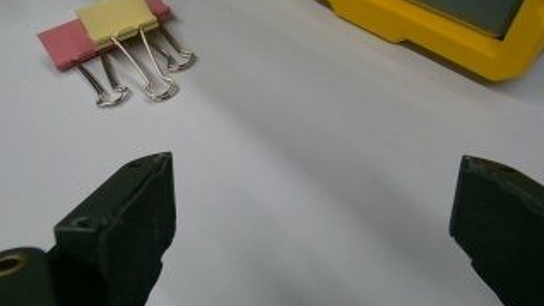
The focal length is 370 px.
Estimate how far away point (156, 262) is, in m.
0.087
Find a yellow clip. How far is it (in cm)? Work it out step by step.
Pixel: (115, 17)
Edge pixels: (87, 30), (148, 6)
Apparent size = sqrt((148 - 87)**2 + (30 - 6)**2) = 66 px
Actual size ~ 4.0 cm
Distance from the camera = focal length * actual size / apparent size = 370 * 4.0 / 66 = 22.4 cm
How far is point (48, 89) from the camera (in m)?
0.239
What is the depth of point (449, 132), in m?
0.198
